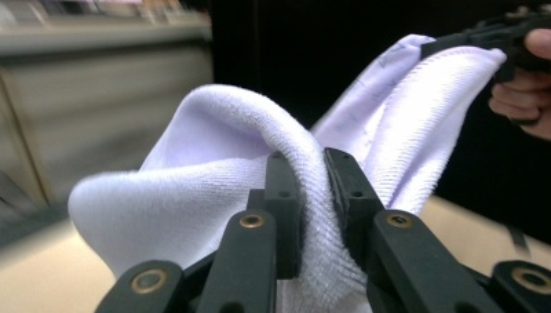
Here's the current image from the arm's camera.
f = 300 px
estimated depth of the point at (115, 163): 171.9 cm
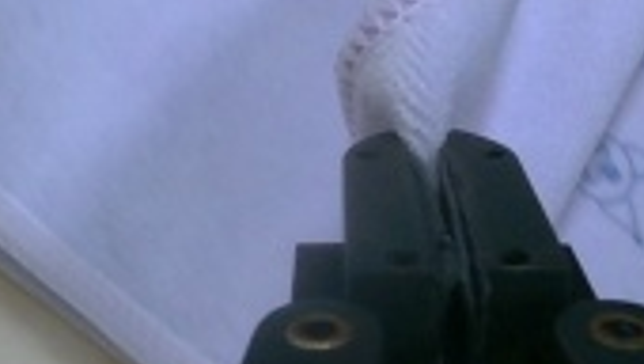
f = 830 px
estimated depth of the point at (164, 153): 18.9 cm
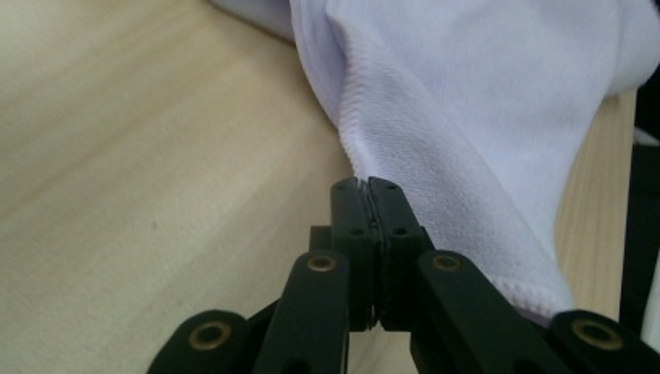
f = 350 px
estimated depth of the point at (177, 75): 14.7 cm
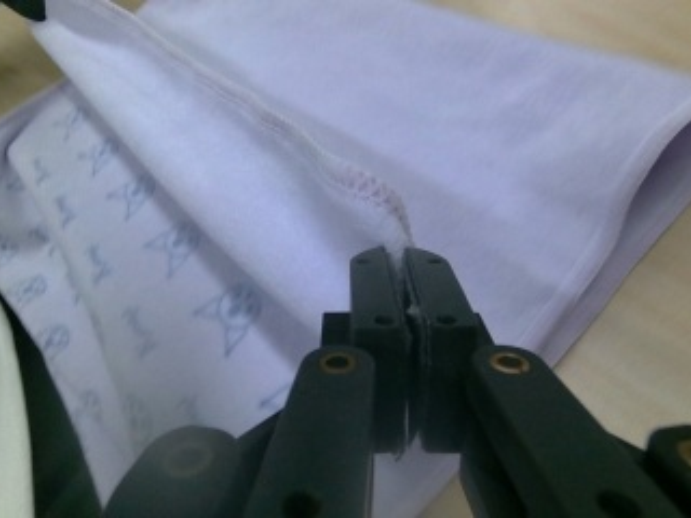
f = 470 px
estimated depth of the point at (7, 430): 24.6 cm
